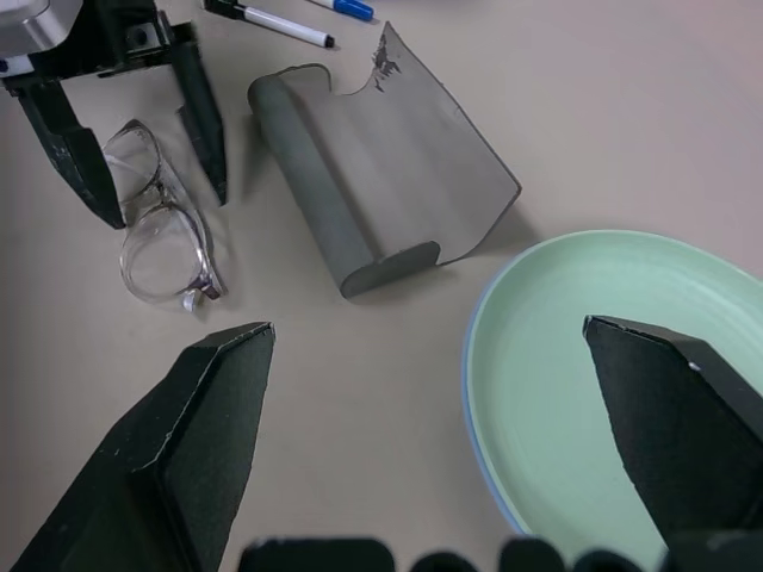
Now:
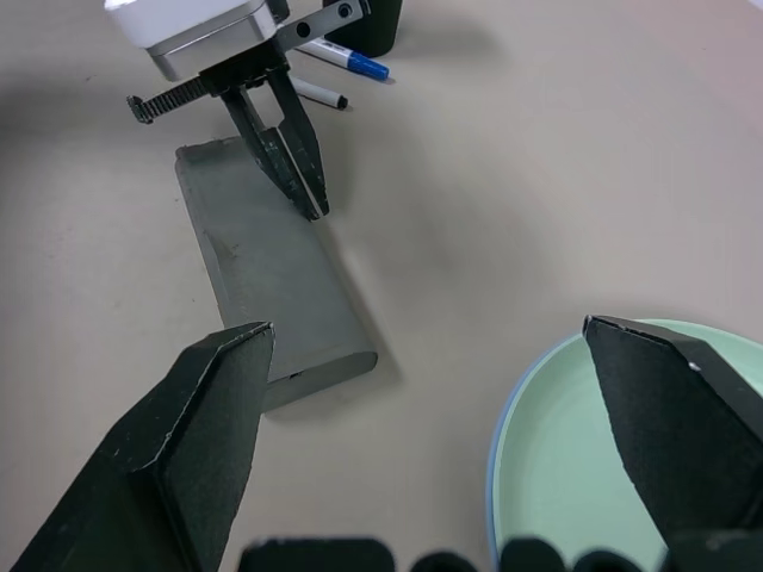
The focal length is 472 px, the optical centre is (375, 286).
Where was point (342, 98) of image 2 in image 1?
[329, 37]
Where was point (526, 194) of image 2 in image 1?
[515, 135]
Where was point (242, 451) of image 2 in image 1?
on the gripper
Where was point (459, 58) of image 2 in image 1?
out of view
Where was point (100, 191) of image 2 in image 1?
hidden
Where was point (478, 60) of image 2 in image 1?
out of view
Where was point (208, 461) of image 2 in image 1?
on the gripper
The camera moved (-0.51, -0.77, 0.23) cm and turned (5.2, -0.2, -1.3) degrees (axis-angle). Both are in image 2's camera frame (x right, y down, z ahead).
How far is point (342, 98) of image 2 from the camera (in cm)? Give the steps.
Same point in image 1: (329, 37)
Lens distortion: small
With the camera's turn undone = (329, 37) rotated by (-5.2, 0.2, 1.3) degrees = (338, 89)
Disparity in y = 89 − 98 = -9 px, too small to triangulate
Estimated depth ≈ 31.7 cm
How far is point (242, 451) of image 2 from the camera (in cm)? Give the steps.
Same point in image 1: it moves with the camera, so can't triangulate
Estimated depth ≈ 8.4 cm
